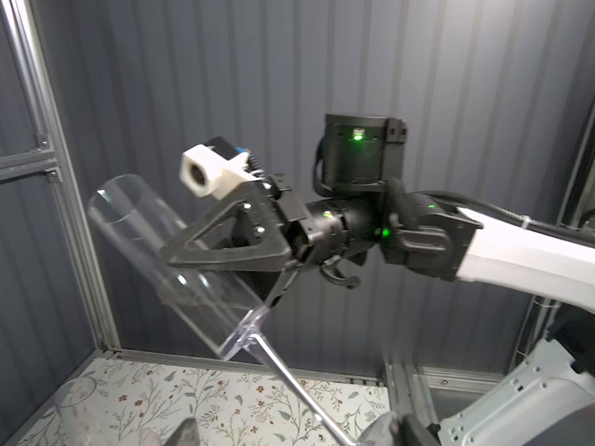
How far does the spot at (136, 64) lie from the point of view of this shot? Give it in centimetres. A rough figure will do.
approx. 62 cm
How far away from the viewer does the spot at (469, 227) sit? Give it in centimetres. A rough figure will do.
approx. 28 cm
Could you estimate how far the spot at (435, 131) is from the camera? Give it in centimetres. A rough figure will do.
approx. 59 cm
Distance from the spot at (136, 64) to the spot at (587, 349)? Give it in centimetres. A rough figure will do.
approx. 78 cm
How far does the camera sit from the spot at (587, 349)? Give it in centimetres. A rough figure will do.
approx. 34 cm
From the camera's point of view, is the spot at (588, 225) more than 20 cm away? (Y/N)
Y
